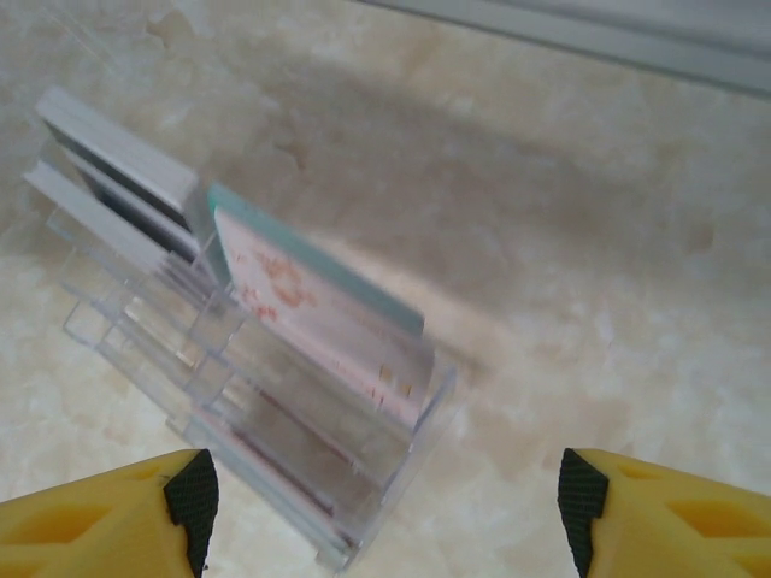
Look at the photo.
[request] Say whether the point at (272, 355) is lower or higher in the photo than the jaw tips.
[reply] Higher.
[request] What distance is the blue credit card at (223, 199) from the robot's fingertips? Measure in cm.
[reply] 10.3 centimetres.
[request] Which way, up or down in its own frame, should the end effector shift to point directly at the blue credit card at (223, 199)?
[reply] Up.
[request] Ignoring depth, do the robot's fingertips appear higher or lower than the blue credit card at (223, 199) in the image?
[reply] Lower.
